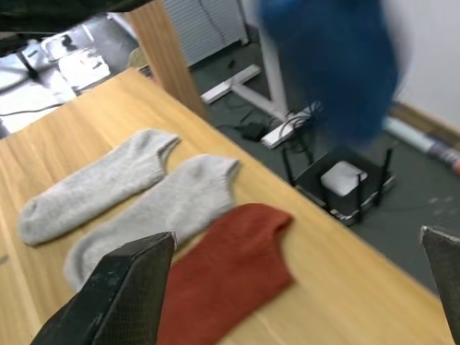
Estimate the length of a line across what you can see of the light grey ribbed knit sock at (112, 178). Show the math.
Real size ~ 19.9 cm
Edges: (20, 237), (177, 138)
Apparent size = sqrt((177 - 20)**2 + (237 - 138)**2) = 186 px
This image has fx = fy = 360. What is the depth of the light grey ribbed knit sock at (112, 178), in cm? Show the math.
Distance from the camera = focal length * real size / apparent size = 360 * 19.9 / 186 = 38.5 cm
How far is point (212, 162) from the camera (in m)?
0.378
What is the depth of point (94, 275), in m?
0.073
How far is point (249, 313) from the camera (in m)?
0.277
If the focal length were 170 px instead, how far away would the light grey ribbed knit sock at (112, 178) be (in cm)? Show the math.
Distance from the camera = focal length * real size / apparent size = 170 * 19.9 / 186 = 18.2 cm
